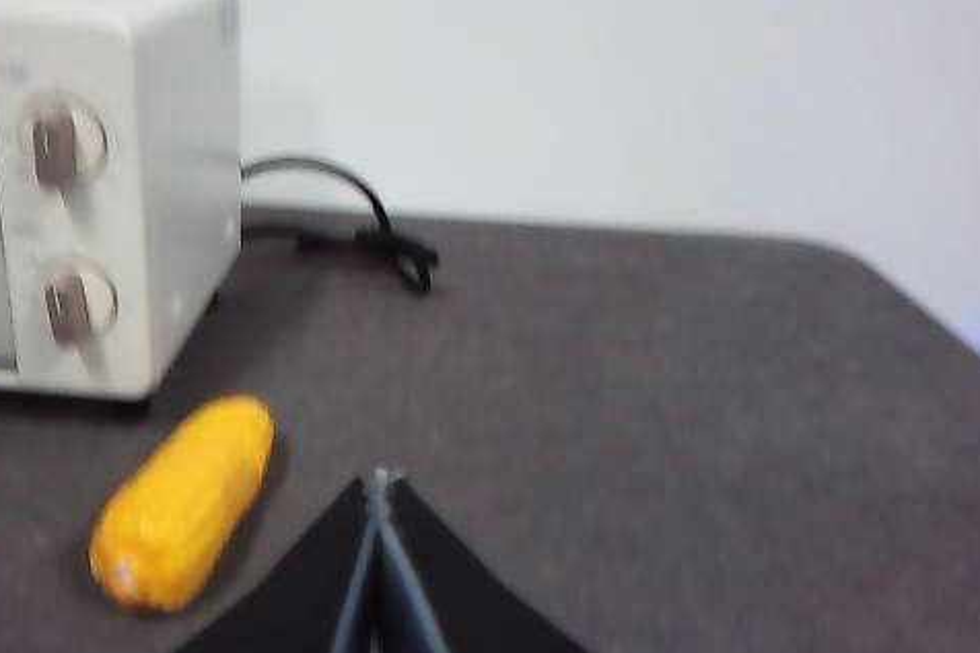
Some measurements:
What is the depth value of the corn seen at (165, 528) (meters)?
around 0.343 m

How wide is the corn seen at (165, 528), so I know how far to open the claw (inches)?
around 1.7 in

